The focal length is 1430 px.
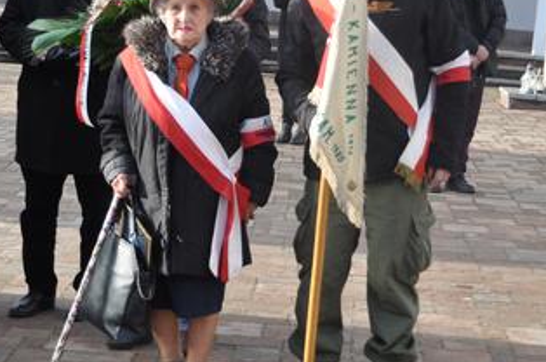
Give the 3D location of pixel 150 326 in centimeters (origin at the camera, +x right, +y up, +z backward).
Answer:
(-50, -59, -585)

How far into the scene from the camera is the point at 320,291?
5.35 m

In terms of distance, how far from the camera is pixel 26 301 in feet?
22.0

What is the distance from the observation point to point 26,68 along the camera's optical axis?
6599 mm

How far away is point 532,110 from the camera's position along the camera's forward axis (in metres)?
18.3

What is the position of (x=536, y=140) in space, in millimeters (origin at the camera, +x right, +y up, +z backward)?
(2758, 430, -15104)

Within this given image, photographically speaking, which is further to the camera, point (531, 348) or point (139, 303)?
point (531, 348)

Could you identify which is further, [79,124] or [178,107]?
[79,124]

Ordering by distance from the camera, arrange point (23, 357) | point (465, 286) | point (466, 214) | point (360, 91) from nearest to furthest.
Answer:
point (360, 91), point (23, 357), point (465, 286), point (466, 214)

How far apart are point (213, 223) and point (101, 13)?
1.15 meters

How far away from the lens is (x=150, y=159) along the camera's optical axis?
5319mm

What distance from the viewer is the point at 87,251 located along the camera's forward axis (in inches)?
271

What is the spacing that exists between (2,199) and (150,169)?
181 inches

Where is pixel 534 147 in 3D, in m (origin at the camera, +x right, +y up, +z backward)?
(2.63, 0.34, -14.48)

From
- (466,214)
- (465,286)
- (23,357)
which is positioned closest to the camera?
(23,357)

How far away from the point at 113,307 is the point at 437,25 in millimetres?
1586

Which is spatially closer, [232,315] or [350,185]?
[350,185]

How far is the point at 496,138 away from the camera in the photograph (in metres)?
15.0

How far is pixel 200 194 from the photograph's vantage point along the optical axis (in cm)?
524

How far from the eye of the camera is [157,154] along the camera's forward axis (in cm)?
527

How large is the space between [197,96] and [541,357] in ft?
7.35

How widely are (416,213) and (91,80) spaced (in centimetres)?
165

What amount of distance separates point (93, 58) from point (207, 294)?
4.31 feet
